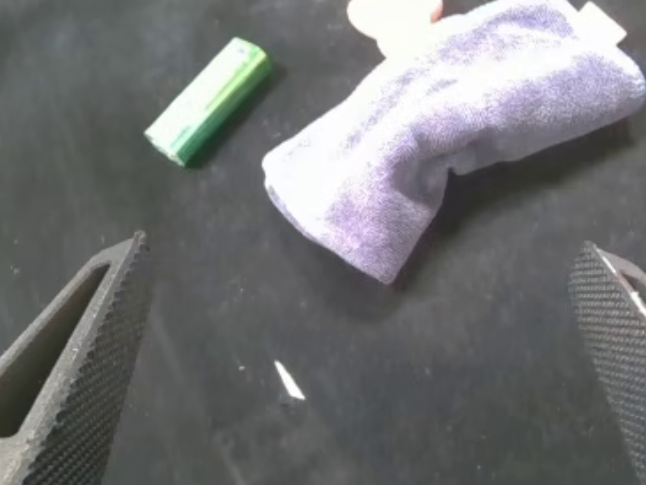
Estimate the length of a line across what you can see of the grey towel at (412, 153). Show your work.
Actual size ≈ 16.0 cm
Edges: (302, 231), (586, 32)
Apparent size = √((586 − 302)² + (231 − 32)²) = 347 px
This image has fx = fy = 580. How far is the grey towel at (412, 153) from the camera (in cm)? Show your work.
Distance from the camera = focal length × actual size ÷ apparent size = 580 × 16.0 ÷ 347 = 26.7 cm
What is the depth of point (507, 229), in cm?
26.6
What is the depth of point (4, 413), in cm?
8.4
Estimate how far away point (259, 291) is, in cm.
29.0
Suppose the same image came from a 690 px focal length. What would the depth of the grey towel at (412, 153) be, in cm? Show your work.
Distance from the camera = focal length × actual size ÷ apparent size = 690 × 16.0 ÷ 347 = 31.8 cm
